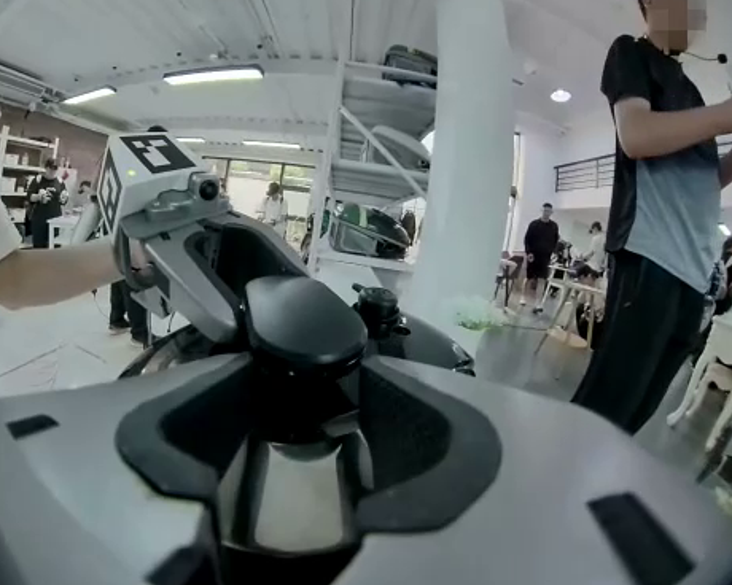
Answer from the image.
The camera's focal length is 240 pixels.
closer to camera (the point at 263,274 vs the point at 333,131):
The point at 263,274.
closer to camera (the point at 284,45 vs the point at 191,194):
The point at 191,194.
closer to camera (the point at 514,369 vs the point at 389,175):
The point at 389,175.
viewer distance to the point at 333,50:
162 centimetres.
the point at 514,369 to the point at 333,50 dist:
341 centimetres.
